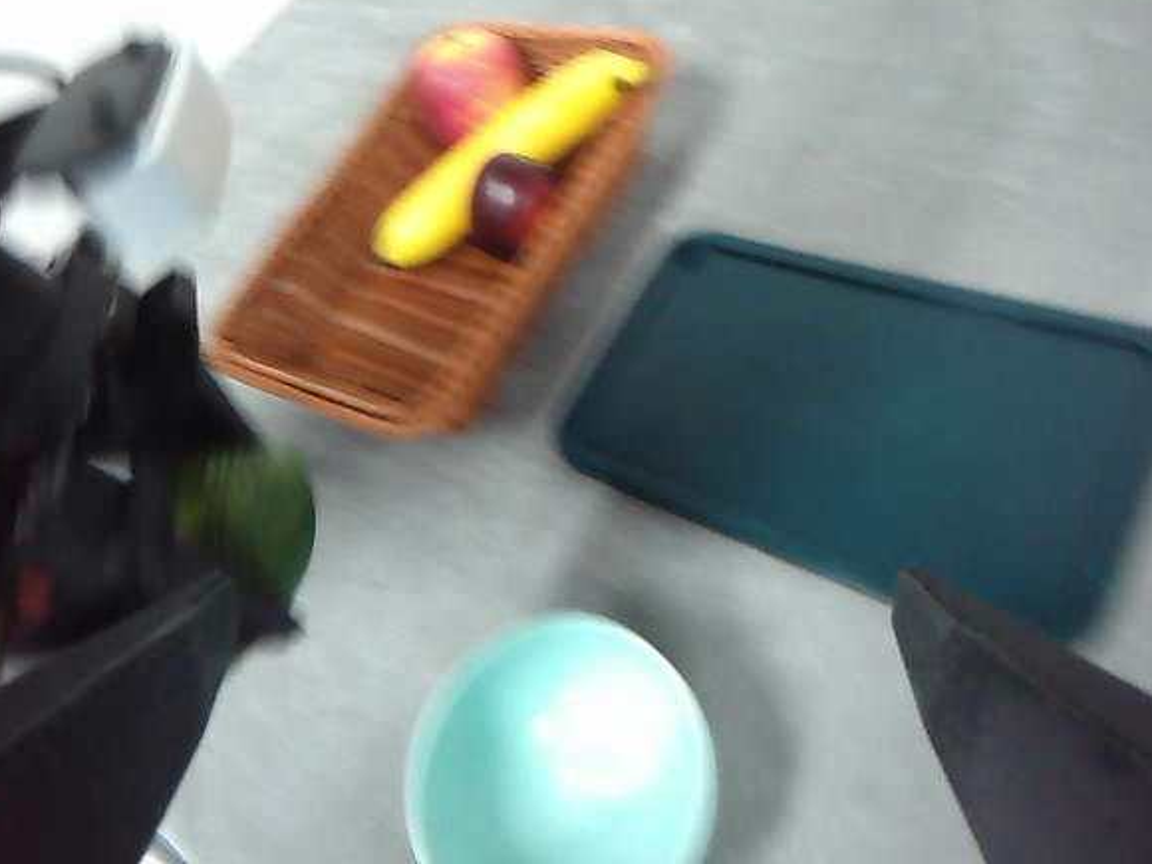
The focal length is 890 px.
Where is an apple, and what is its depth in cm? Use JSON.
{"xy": [465, 70], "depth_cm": 56.8}
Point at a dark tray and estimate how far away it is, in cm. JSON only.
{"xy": [859, 422], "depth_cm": 43.1}
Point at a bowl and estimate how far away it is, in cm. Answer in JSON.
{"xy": [563, 745], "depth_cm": 40.2}
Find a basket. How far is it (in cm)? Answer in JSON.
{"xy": [396, 352], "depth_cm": 55.4}
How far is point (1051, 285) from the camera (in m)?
0.435
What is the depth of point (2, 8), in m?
0.695
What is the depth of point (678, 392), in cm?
47.5
